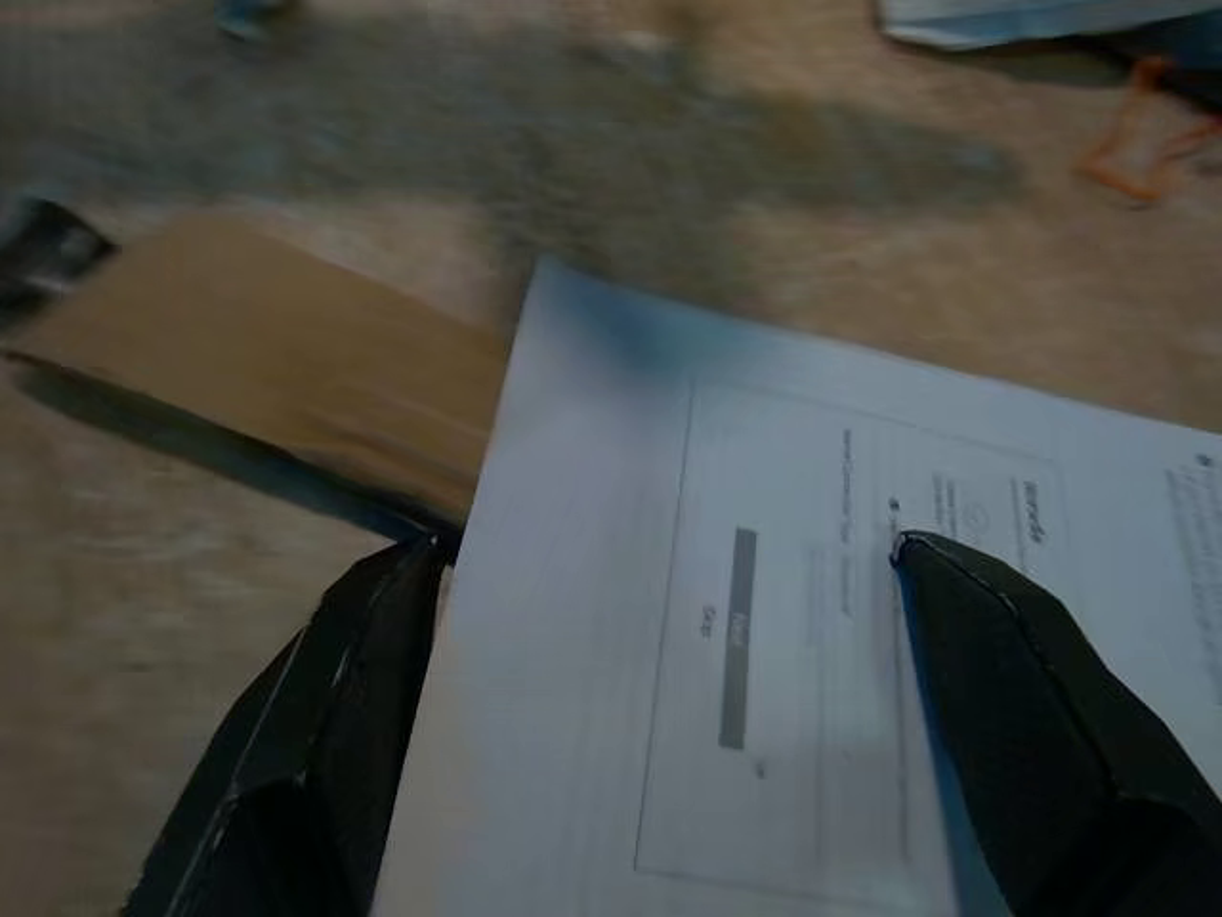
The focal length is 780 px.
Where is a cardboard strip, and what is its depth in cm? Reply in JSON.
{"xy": [251, 365], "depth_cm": 11.4}
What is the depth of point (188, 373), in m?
0.112
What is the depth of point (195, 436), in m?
0.114
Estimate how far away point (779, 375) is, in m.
0.128
